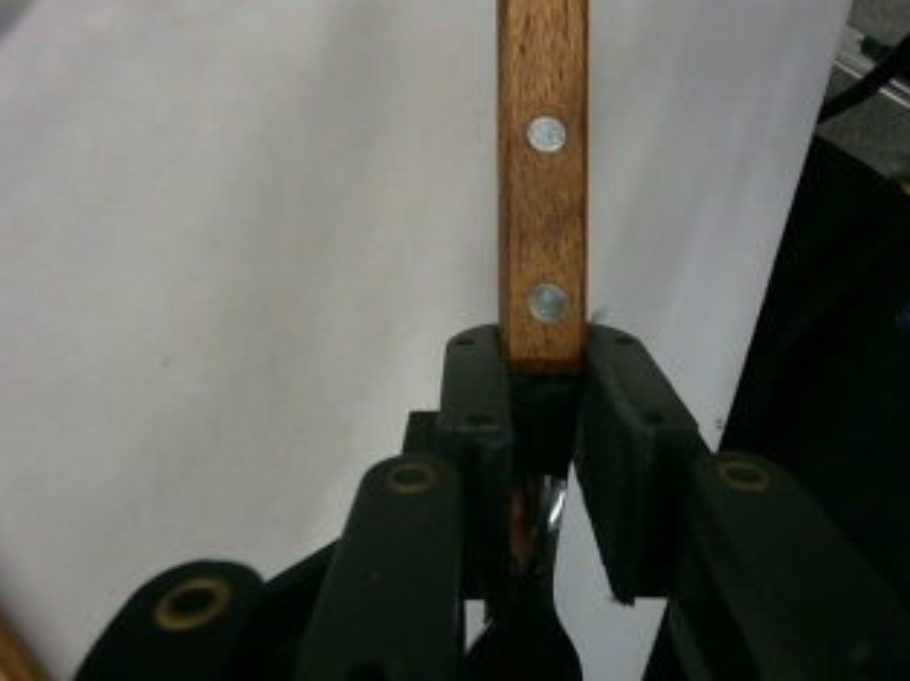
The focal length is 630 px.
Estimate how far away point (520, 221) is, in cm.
8.5
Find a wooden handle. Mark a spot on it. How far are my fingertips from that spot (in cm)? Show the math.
Where the fingertips would meet: pixel (539, 375), depth ≈ 11.4 cm
Wooden handle: pixel (560, 24), depth ≈ 8.8 cm
Forward = object depth - fingertip depth = 8.8 - 11.4 = -2.6 cm
Right of the fingertips ≈ 0.1 cm
Down from the fingertips ≈ -5.1 cm
Total distance = √(forward² + right² + down²) = √((-2.6)² + 0.1² + (-5.1)²) = 5.7 cm
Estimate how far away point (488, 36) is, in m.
0.191
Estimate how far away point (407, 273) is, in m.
0.170
